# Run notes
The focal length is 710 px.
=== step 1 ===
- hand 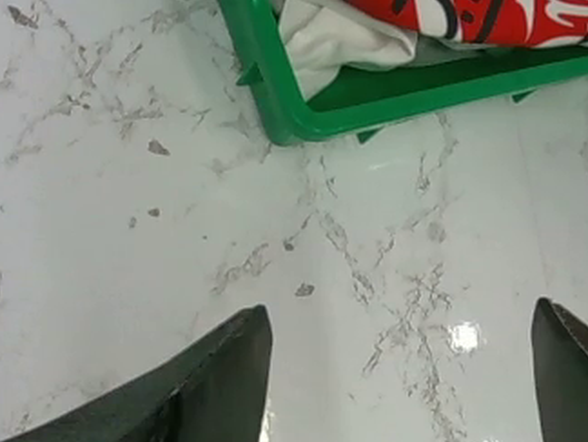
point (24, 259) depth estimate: 33.9 centimeters
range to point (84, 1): 37.9 centimeters
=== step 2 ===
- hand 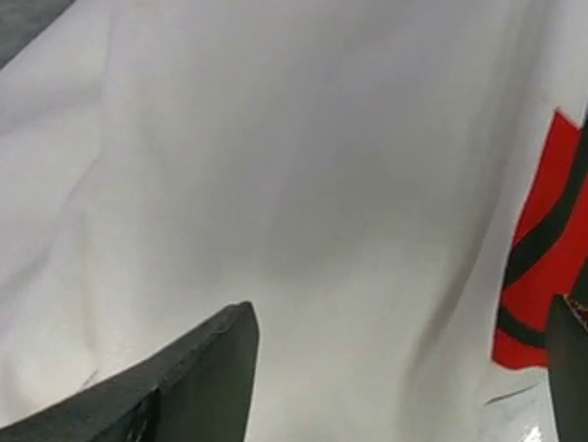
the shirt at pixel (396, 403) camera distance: 18.5 centimeters
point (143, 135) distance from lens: 17.6 centimeters
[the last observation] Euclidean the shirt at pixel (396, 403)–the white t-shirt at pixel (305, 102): 8.1 centimeters
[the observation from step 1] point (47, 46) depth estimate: 36.7 centimeters
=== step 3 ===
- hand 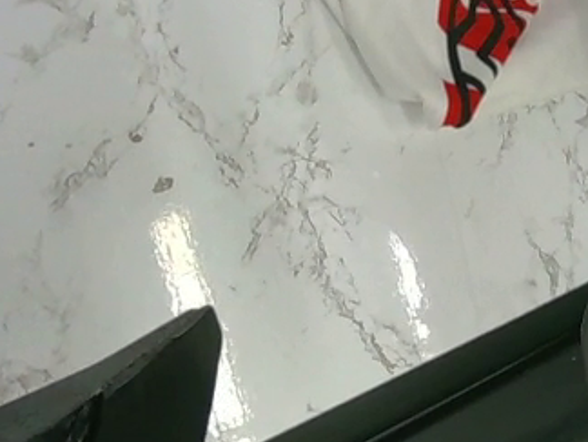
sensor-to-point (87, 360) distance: 33.4 centimeters
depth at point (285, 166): 38.1 centimeters
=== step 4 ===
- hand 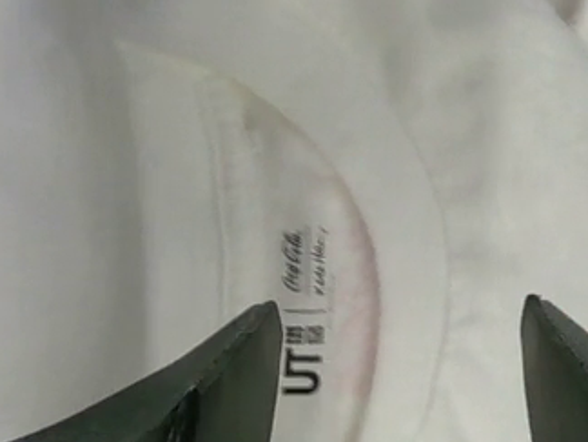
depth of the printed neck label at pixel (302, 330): 21.2 centimeters
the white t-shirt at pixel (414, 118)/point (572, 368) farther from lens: The white t-shirt at pixel (414, 118)
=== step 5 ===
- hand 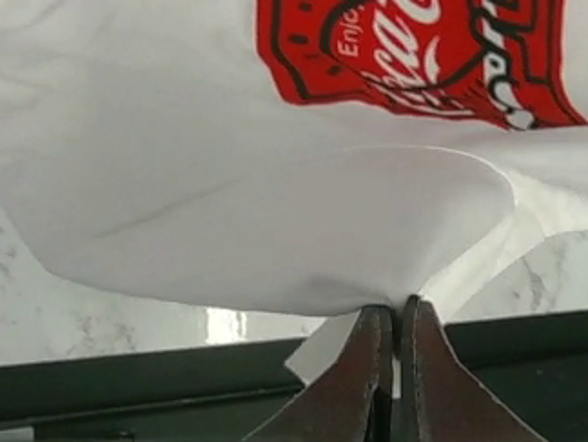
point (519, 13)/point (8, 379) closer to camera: Point (8, 379)
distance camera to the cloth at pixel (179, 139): 43.0 centimeters
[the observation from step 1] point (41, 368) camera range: 32.9 centimeters
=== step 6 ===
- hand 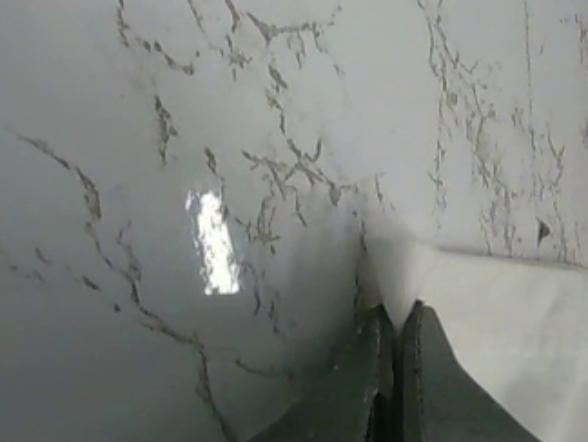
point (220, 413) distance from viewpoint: 12.5 centimeters
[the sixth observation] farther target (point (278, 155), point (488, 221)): Point (488, 221)
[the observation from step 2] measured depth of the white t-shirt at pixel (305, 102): 16.6 centimeters
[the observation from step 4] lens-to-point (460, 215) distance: 21.8 centimeters
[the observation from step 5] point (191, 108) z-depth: 43.5 centimeters
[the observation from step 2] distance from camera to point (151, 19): 17.5 centimeters
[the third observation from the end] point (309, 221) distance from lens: 21.5 centimeters
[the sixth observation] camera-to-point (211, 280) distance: 12.2 centimeters
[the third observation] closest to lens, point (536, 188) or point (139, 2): Point (139, 2)
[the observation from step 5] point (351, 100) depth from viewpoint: 47.2 centimeters
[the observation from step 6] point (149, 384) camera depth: 11.6 centimeters
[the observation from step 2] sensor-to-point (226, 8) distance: 17.2 centimeters
